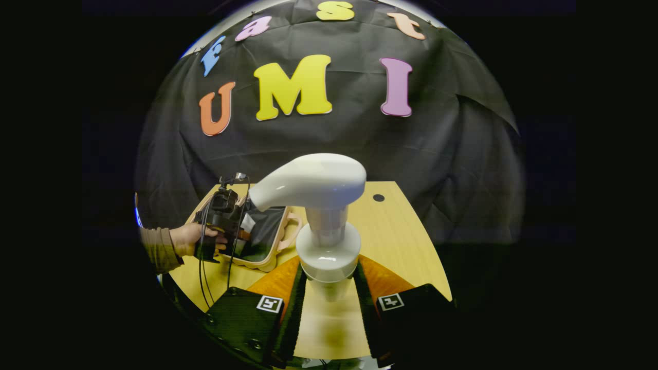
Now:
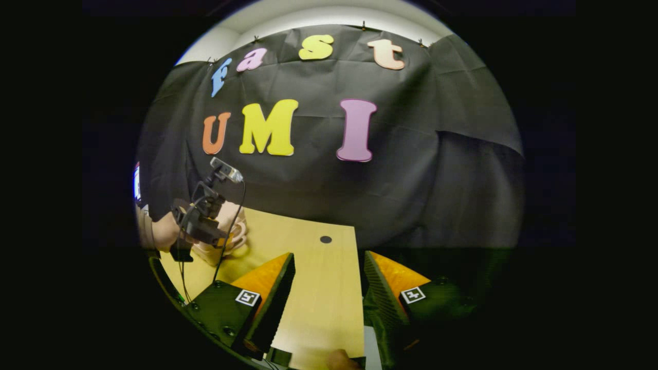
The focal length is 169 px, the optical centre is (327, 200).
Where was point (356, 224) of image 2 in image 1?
[397, 179]
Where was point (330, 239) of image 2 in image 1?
[382, 197]
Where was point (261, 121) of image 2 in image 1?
[284, 80]
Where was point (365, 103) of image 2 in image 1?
[401, 63]
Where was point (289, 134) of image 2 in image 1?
[325, 90]
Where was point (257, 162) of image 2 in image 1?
[284, 127]
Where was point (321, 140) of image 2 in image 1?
[363, 94]
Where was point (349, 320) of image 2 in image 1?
[438, 270]
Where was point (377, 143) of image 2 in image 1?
[413, 100]
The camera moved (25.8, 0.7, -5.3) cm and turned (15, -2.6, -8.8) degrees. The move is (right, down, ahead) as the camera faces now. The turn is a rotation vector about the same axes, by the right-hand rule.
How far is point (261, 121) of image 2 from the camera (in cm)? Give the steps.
In image 1: (284, 80)
Lens distortion: too large to triangulate
Estimated depth ≈ 72.6 cm
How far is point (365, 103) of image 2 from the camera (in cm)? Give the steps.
In image 1: (401, 63)
Lens distortion: too large to triangulate
Estimated depth ≈ 64.2 cm
